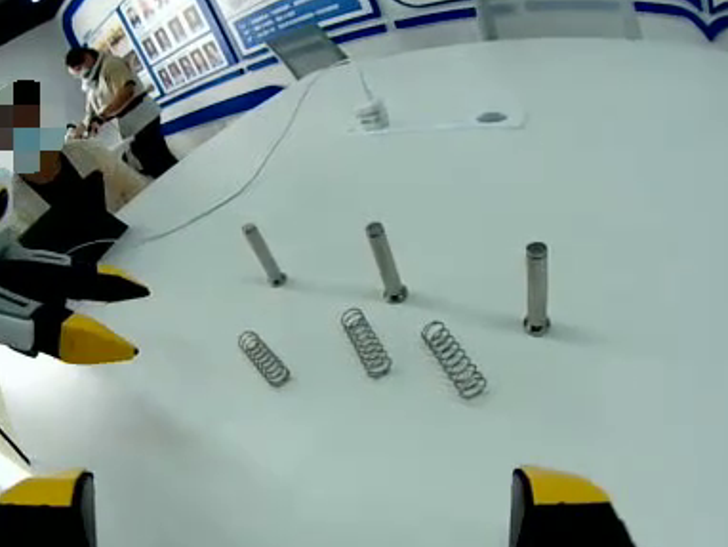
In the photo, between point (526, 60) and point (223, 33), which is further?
point (223, 33)

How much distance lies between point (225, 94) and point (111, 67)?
1102 millimetres

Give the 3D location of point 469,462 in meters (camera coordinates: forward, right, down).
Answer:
(0.175, 0.054, 0.090)

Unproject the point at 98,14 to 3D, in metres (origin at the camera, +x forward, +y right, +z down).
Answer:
(2.746, -2.528, -2.685)

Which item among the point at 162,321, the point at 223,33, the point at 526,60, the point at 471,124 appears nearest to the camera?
the point at 162,321

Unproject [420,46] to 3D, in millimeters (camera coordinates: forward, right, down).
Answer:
(2049, 364, -1303)

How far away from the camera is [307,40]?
1910 millimetres

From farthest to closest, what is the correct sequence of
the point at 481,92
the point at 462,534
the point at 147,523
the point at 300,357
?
the point at 481,92 → the point at 300,357 → the point at 147,523 → the point at 462,534

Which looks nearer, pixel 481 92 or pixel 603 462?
pixel 603 462

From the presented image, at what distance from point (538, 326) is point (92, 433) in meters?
0.338

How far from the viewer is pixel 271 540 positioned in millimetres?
165

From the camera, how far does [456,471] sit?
0.173m

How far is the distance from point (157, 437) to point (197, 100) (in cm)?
356.2

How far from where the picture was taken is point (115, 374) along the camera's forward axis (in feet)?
1.004

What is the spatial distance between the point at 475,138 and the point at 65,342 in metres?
0.445

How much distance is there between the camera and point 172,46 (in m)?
2.762

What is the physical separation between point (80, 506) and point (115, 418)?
0.239 meters

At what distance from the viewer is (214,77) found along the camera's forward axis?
2.848m

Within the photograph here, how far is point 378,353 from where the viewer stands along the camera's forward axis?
23.9 cm

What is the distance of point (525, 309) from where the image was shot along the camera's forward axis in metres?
0.237

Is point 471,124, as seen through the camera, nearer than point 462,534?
No

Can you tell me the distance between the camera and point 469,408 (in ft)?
0.650

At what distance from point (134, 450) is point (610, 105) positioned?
2.074ft
